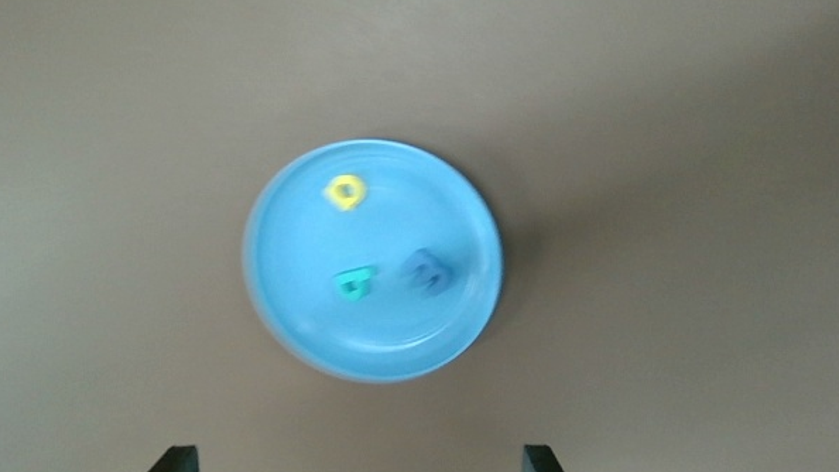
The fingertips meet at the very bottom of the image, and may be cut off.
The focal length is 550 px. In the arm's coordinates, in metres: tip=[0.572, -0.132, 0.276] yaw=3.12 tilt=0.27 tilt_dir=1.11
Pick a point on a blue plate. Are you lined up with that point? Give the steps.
Blue plate: pixel (294, 315)
Going straight down, the gripper lands at: (425, 212)
Offset right in the image ≈ -0.108 m
Offset up in the image ≈ -0.085 m
Image right, in the arm's axes = (cos(yaw), sin(yaw)) = (cos(3.12), sin(3.12)) = (-1.000, 0.022)
Image up, in the arm's axes = (-sin(yaw), cos(yaw)) = (-0.022, -1.000)
Move = offset right × image right + offset up × image up = -0.108 × (-1.000, 0.022) + (-0.085) × (-0.022, -1.000) = (0.110, 0.083) m
Target = tip + move = (0.572, -0.132) + (0.110, 0.083) = (0.682, -0.049) m
Distance to move = √(0.110² + 0.083²) = 0.138 m
Lined up (within 0.02 m)? 0.138 ≥ 0.02, so no
